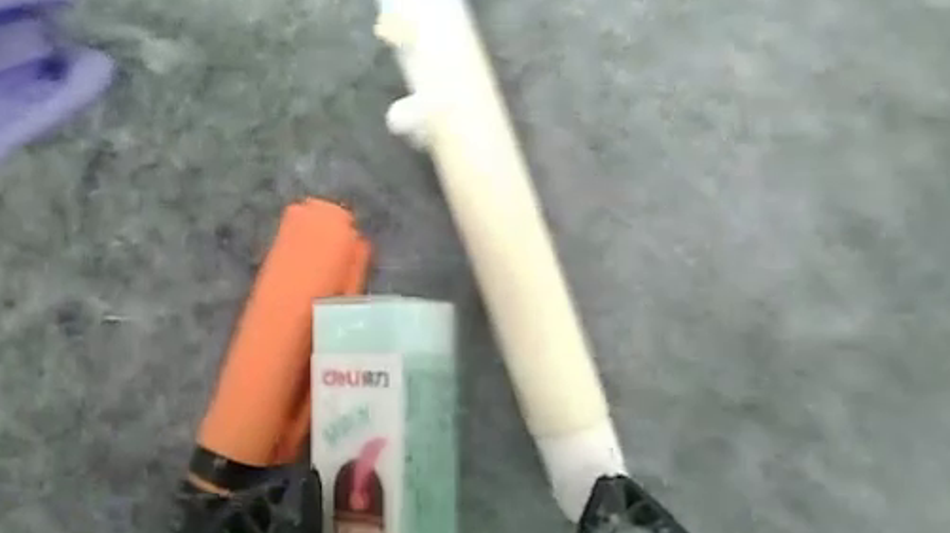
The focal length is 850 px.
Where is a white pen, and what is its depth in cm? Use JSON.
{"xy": [496, 225], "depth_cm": 12.8}
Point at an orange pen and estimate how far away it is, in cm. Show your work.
Location: (277, 358)
Edge pixels: (241, 464), (337, 205)
Size in the image = sqrt((337 - 241)**2 + (464 - 205)**2) = 276 px
Real size ~ 4.2 cm
Distance = focal length * real size / size in the image = 850 * 4.2 / 276 = 12.9 cm
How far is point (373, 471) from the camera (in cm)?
12.3
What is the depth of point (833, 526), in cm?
13.1
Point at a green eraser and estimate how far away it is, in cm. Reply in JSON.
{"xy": [381, 509], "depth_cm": 12.2}
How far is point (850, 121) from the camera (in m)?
0.134
